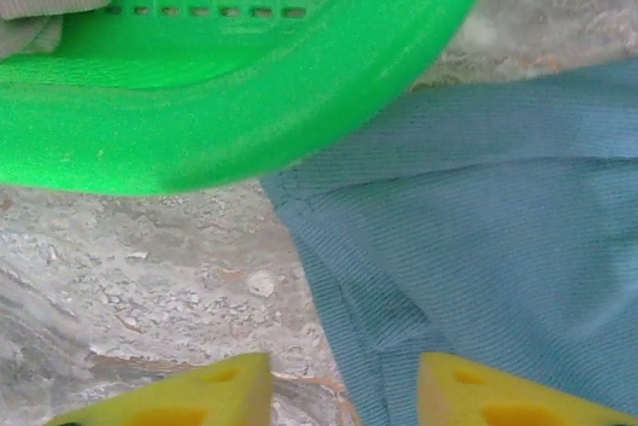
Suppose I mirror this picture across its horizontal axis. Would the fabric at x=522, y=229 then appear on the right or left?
Right.
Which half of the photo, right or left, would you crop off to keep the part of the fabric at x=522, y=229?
Left.
